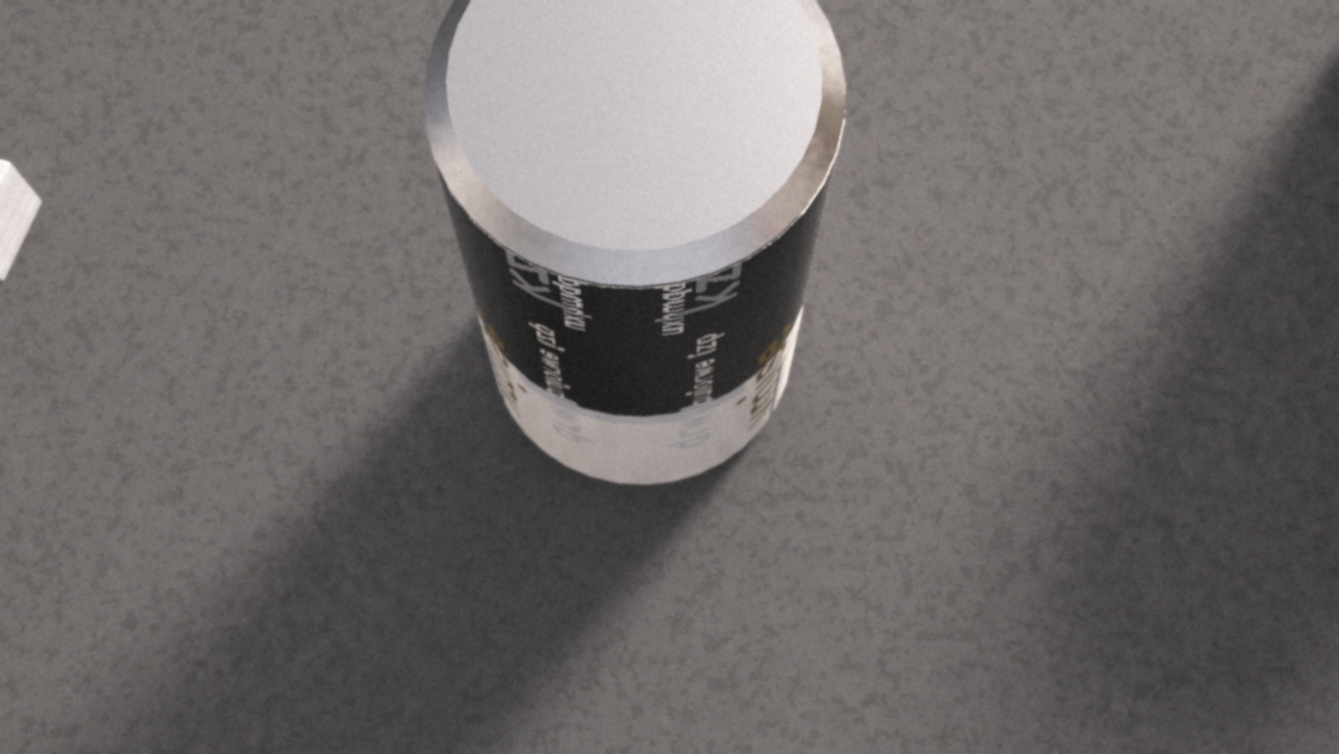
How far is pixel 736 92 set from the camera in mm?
260

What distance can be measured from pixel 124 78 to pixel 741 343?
0.19 m

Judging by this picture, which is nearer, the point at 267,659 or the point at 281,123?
the point at 267,659

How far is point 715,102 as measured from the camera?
0.851 feet

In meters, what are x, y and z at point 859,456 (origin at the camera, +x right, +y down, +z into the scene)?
(0.041, 0.017, 0.368)

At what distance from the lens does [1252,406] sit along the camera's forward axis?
0.37 m

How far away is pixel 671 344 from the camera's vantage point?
28.0cm

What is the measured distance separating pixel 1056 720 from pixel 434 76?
7.37 inches

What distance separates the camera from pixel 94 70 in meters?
0.40

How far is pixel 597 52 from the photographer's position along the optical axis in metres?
0.26

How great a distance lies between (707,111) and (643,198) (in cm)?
1.8

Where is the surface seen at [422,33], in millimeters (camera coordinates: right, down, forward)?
(-59, -81, 401)

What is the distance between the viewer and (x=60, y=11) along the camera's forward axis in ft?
1.32

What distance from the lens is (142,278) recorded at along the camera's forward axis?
14.99 inches

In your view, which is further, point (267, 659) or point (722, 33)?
point (267, 659)

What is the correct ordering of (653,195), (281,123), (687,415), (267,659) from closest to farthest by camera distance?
(653,195) → (687,415) → (267,659) → (281,123)

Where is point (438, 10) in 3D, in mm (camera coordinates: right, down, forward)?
(-55, -87, 403)

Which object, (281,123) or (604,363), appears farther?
(281,123)

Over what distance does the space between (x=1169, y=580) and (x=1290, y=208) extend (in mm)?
94

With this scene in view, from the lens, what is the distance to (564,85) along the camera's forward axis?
26.0cm

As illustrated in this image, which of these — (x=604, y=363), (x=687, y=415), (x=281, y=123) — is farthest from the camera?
(x=281, y=123)
